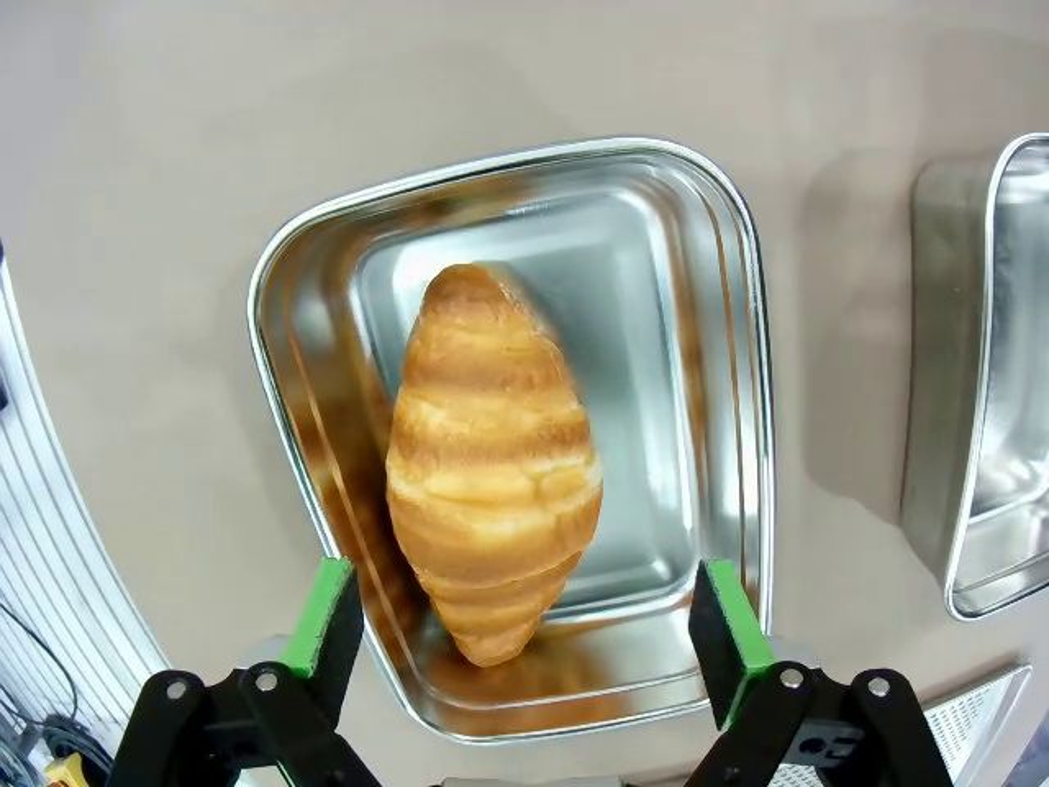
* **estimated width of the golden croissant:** 6.5 centimetres
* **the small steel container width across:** 12.9 centimetres
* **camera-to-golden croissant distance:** 17.1 centimetres
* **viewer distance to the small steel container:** 16.5 centimetres
